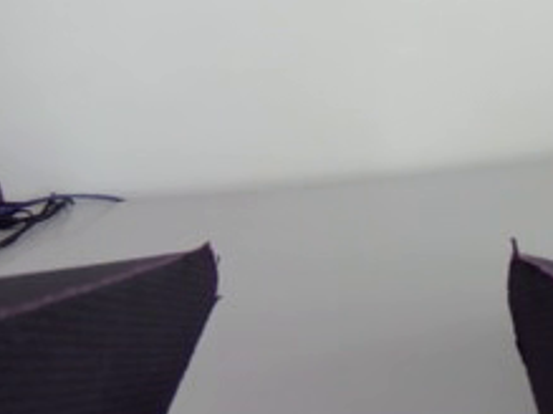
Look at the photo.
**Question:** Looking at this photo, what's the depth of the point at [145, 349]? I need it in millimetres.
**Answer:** Depth: 85 mm.

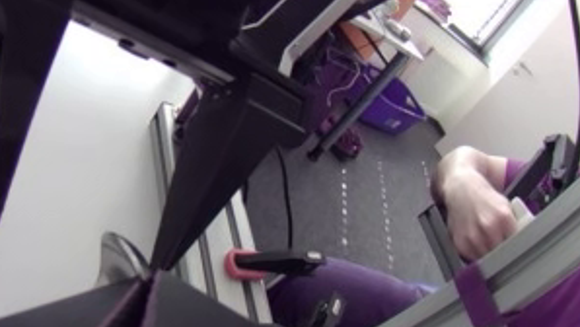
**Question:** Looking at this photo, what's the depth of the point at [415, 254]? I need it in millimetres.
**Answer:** Depth: 2341 mm.

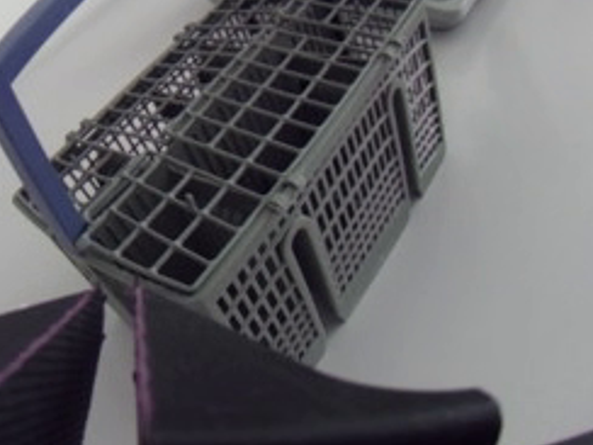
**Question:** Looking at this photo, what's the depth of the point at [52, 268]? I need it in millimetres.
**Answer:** Depth: 403 mm.

